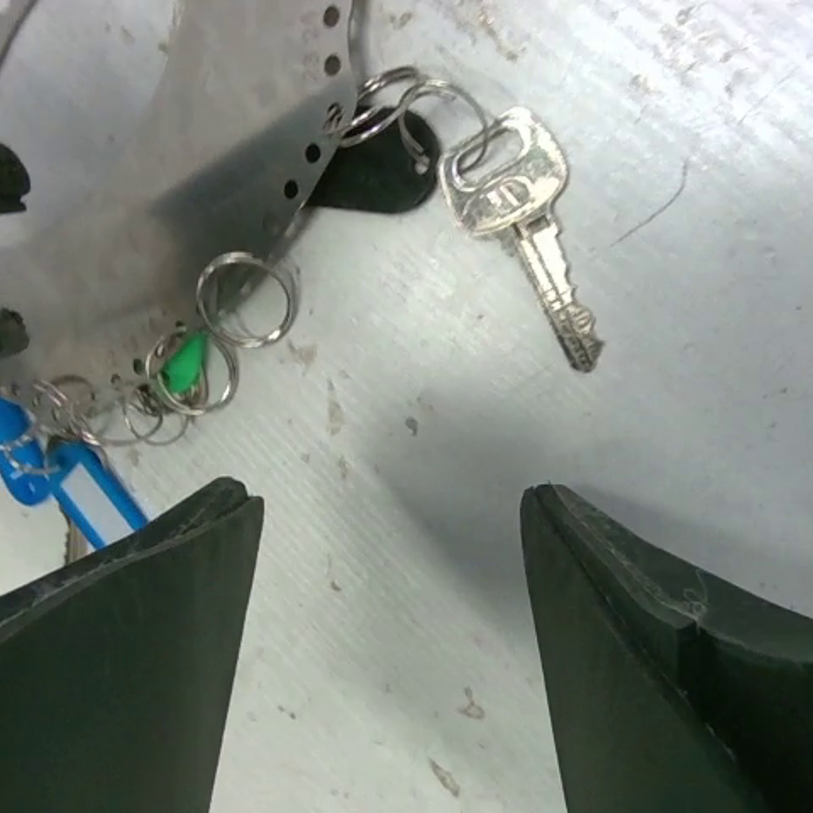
Someone wants to drag the bare silver key at column 498, row 202 to the silver plate at column 204, row 190. Do they drag it right or left in the picture?
A) right
B) left
Answer:
B
Would the gripper be moving toward the green-tagged key at column 183, row 365 if it traveled left?
A) Yes
B) No
Answer:
A
Advancing 3 cm: do the gripper fingertips stop short of the silver plate at column 204, row 190?
A) No
B) Yes
Answer:
B
